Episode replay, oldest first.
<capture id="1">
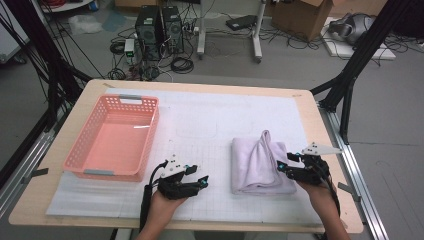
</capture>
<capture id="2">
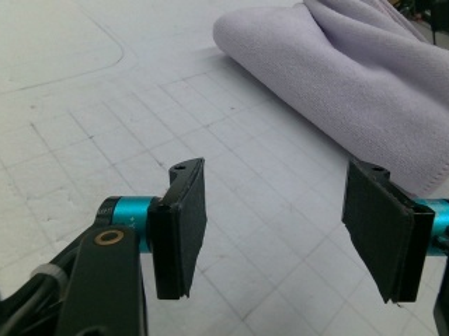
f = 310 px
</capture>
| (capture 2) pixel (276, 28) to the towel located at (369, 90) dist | 8.0 centimetres |
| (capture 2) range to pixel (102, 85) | 19.9 centimetres |
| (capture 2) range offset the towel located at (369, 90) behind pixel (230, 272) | 5.1 centimetres |
